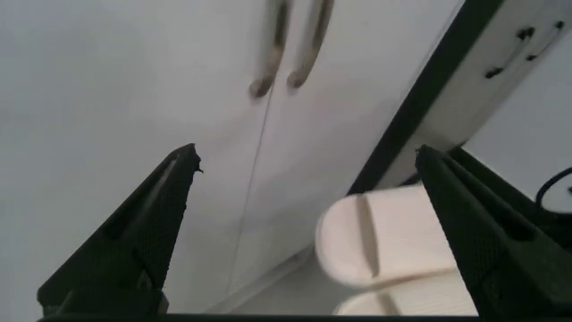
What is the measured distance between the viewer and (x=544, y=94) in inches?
33.58

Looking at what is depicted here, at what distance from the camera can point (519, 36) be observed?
0.584 metres

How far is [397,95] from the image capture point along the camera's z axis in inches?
18.83

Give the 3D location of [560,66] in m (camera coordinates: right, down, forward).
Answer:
(0.793, -0.280, 0.808)

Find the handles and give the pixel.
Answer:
(276, 51)

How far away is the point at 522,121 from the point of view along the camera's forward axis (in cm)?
92.2

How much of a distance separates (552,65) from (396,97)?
701mm

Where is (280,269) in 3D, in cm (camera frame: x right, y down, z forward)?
(-0.8, 25.6, 70.3)

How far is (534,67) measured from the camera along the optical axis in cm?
83.6

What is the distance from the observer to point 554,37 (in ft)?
2.414

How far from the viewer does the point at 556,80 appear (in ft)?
2.739

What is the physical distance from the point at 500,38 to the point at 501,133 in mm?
582

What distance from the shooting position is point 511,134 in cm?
96.6
